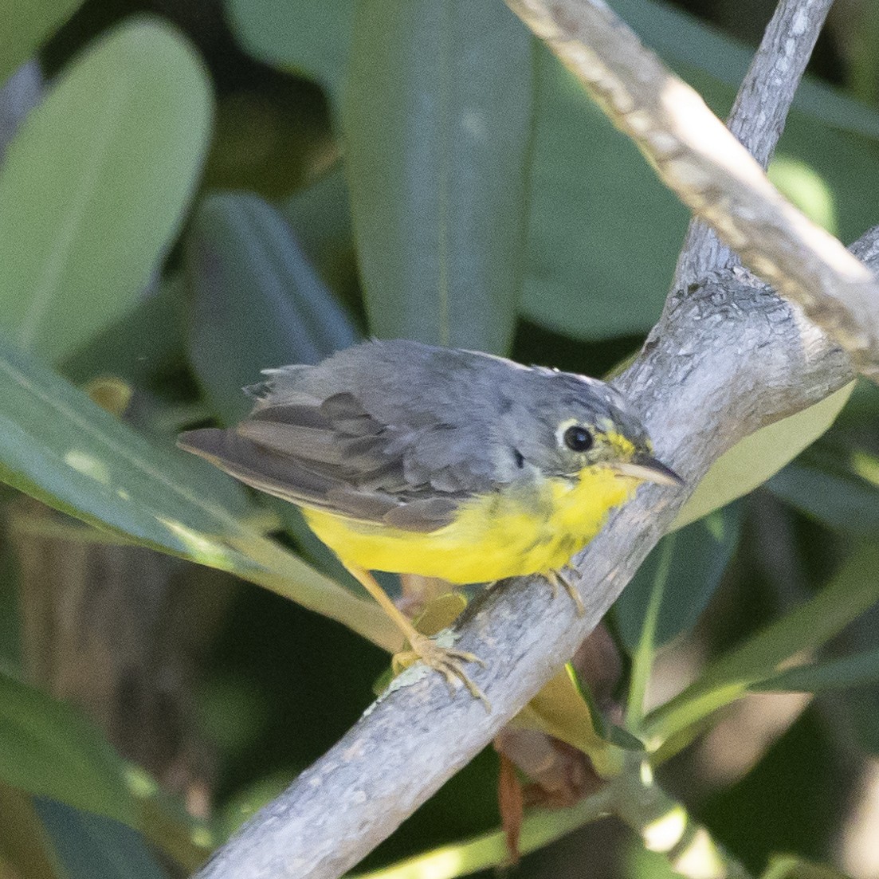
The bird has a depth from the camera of 401 mm.
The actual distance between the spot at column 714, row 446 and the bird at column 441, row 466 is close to 65 mm.
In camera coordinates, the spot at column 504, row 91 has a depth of 479 mm.
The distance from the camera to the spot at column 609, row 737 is 398 mm.
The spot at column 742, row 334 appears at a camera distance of 418 mm.
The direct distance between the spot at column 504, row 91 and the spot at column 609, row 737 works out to 177 mm.
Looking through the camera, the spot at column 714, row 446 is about 419 mm away.
